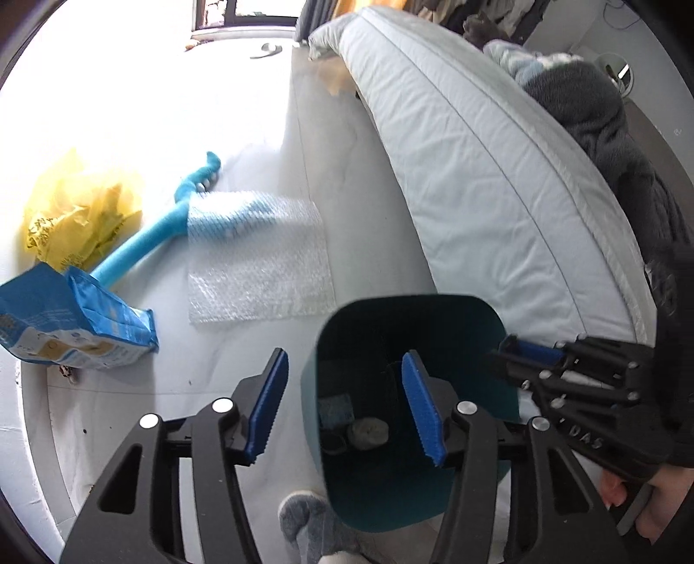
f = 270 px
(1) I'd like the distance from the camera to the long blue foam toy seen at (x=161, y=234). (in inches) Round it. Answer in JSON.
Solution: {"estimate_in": 18}
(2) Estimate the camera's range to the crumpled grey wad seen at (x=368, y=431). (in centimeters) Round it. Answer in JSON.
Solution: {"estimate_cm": 42}
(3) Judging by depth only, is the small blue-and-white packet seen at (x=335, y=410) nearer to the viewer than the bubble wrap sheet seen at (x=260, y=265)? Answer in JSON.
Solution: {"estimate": true}
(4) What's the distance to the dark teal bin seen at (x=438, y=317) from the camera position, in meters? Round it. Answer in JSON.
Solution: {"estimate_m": 0.32}
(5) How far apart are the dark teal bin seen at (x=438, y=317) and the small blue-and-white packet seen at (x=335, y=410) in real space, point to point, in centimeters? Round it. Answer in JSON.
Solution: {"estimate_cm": 25}
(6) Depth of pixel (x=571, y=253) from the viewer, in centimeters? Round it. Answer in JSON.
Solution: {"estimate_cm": 20}
